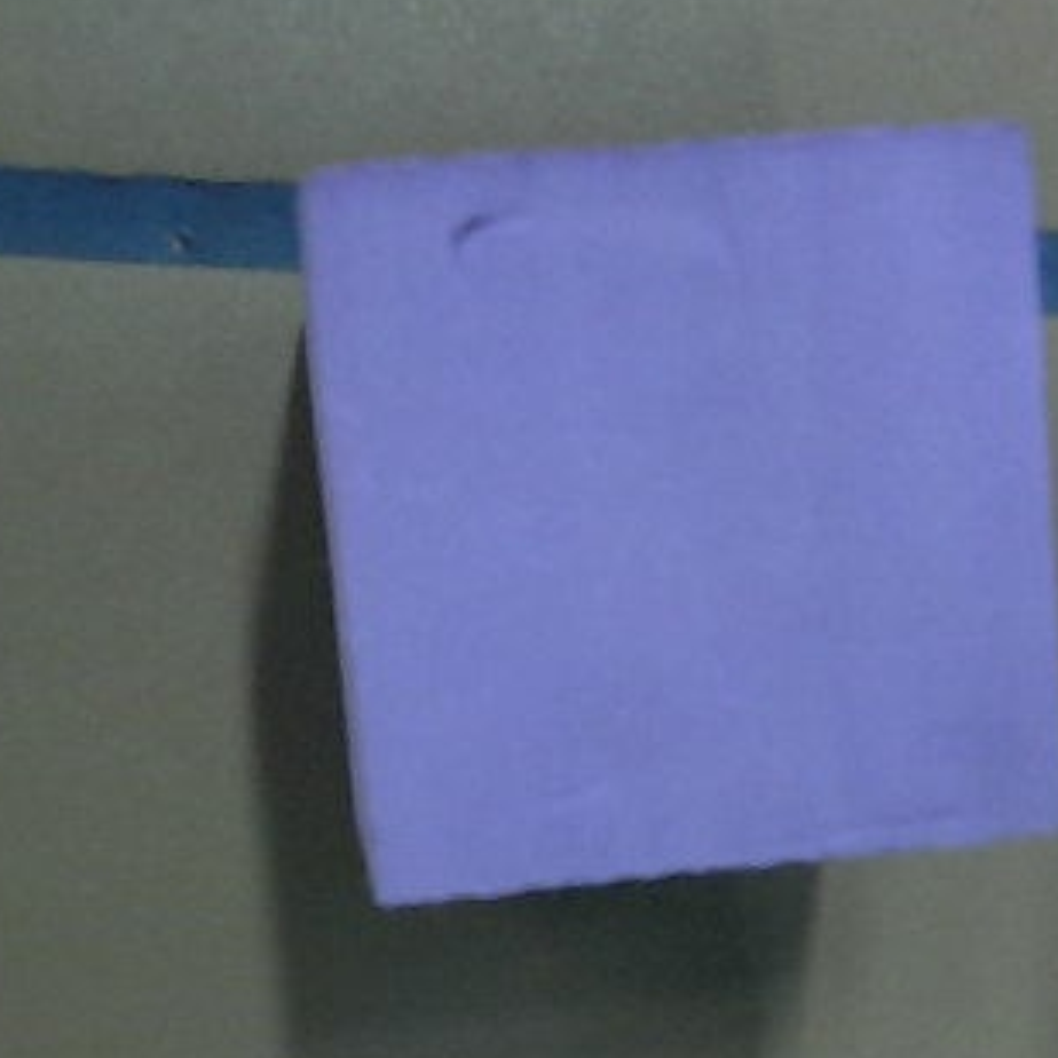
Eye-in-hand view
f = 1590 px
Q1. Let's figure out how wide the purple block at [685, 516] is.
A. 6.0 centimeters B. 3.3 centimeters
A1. A. 6.0 centimeters

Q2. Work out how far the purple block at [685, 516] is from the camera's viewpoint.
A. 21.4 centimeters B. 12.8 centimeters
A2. B. 12.8 centimeters

